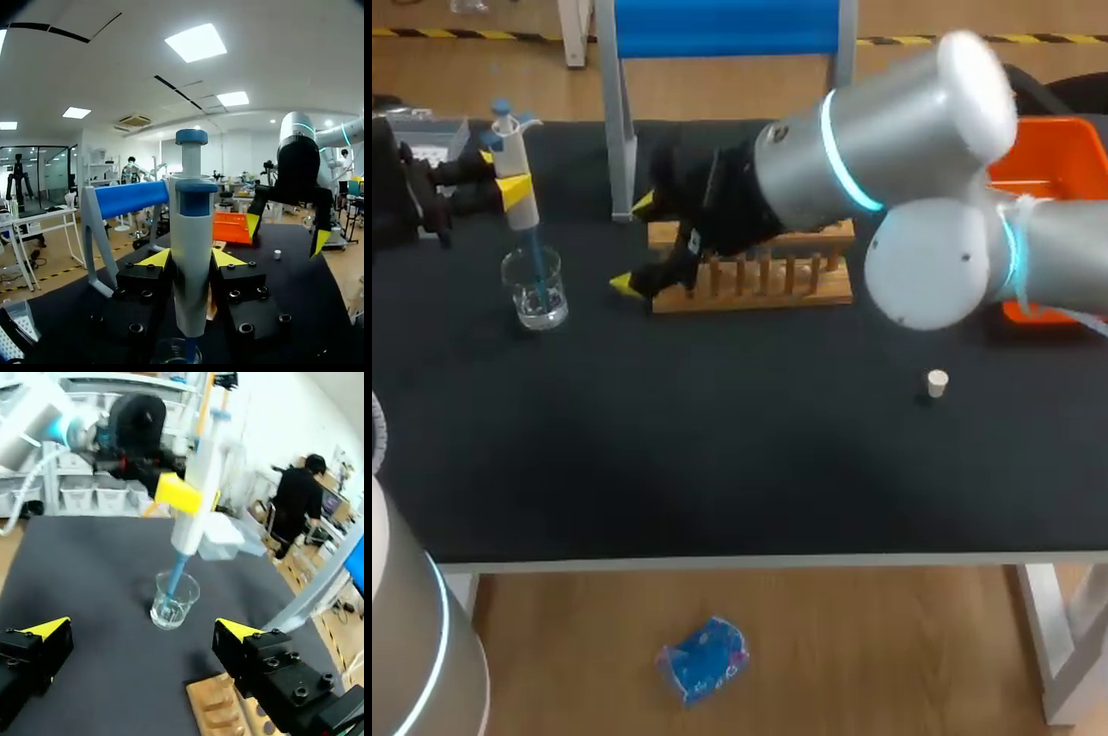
Camera distance of point (271, 480)?
(A) 98 centimeters (B) 205 centimeters (C) 428 centimeters

(B)

Point (240, 545) farther than point (161, 433) by?
(A) 20 centimeters (B) 28 centimeters (C) 14 centimeters

(B)

how far behind point (155, 448), depth-wise, is point (234, 558)?
(A) 32 centimeters (B) 15 centimeters

(A)

Is point (171, 564) in excess of 30 centimeters from the lens?
(A) Yes (B) No

(A)

